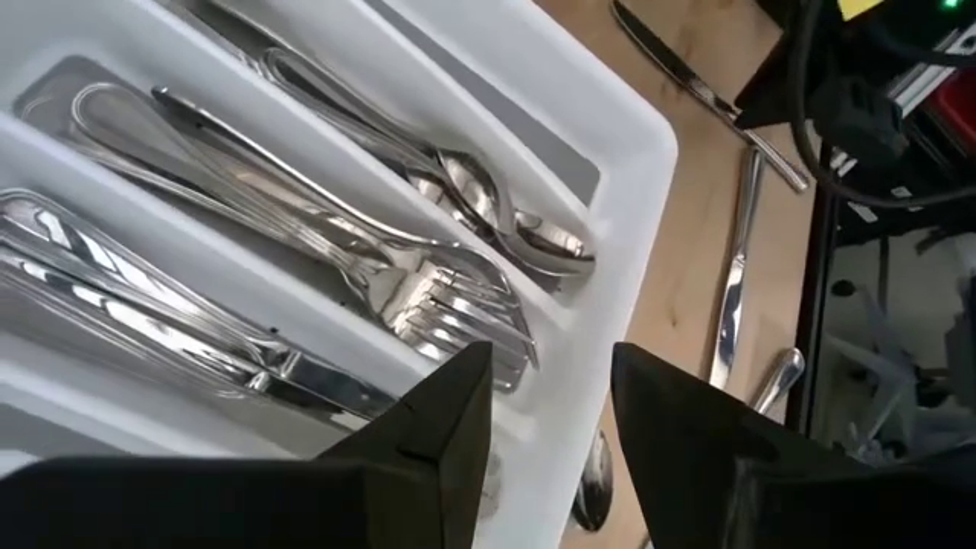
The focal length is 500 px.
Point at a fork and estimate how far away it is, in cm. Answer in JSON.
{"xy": [432, 288], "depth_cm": 21.7}
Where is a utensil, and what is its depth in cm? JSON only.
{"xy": [668, 61], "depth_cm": 36.9}
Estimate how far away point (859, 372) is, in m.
1.713
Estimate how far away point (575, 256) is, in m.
0.260
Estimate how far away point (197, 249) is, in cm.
16.7
